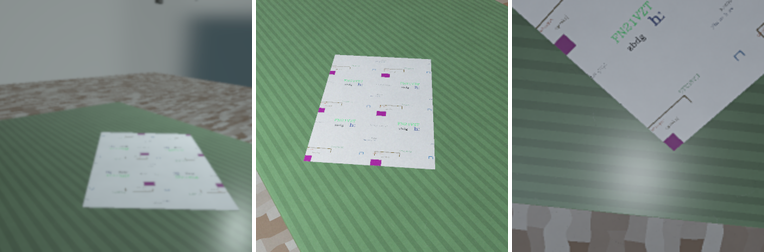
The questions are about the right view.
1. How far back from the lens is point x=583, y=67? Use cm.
~40.2 centimetres
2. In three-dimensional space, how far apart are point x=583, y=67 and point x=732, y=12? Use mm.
~116 millimetres
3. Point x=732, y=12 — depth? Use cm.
~37.7 centimetres
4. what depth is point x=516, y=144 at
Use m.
~0.436 metres
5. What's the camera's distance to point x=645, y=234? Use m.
~1.211 metres
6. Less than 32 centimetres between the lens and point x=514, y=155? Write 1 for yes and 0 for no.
0
